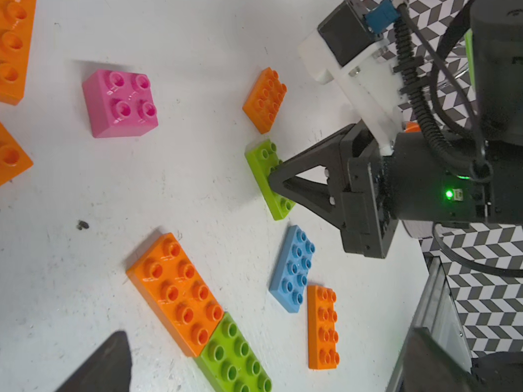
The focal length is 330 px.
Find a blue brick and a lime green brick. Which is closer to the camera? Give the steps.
Blue brick: pixel (290, 276), depth ≈ 28.4 cm
Lime green brick: pixel (227, 360), depth ≈ 21.1 cm
Depths: 21.1 < 28.4
Answer: lime green brick
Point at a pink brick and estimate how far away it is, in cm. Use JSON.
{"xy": [118, 93], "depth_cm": 18.9}
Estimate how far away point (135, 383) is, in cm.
17.4
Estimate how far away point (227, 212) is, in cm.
25.9
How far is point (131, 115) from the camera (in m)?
0.19
